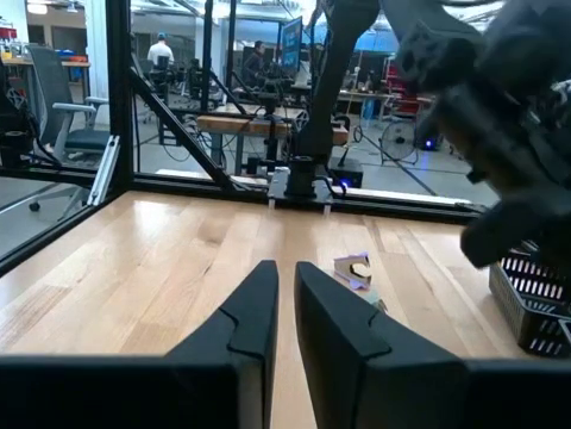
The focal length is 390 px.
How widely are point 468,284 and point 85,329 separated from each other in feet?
1.559

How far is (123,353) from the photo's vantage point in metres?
0.331

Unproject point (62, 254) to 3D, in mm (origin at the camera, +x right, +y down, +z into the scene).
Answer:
(-297, 53, 489)

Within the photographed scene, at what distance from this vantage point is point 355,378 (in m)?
0.065

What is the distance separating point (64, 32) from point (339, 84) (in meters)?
4.465

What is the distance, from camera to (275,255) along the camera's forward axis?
0.557 metres

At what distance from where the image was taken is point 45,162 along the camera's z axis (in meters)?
0.798

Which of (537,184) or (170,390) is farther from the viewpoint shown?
(537,184)

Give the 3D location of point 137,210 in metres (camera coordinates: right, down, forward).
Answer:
(-0.265, -0.008, 0.668)

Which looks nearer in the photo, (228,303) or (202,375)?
(202,375)

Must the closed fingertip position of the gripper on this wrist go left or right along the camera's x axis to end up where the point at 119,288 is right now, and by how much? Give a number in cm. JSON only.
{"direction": "left", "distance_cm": 19.1}

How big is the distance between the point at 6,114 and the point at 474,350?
2.923 ft

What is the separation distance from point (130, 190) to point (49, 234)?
258 millimetres

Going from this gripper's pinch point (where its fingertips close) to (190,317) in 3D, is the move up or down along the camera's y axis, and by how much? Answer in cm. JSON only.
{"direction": "down", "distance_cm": 8.9}

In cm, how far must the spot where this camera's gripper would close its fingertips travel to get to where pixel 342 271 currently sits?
41.6

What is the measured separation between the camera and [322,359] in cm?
8.2

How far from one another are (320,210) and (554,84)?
0.503m

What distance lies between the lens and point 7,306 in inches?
14.60

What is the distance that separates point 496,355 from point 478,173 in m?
0.188

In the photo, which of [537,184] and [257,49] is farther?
[257,49]

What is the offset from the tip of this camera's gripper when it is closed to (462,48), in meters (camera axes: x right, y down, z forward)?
(0.146, -0.158, 0.225)

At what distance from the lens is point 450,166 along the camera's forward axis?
14.194ft

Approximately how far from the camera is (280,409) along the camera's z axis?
11.71 inches

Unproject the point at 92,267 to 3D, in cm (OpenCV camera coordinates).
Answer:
(-24.3, 6.7, 46.4)

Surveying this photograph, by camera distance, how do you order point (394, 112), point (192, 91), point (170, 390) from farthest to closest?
point (394, 112) > point (192, 91) > point (170, 390)

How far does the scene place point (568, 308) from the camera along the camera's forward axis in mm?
498

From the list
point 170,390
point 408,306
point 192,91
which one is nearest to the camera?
point 170,390
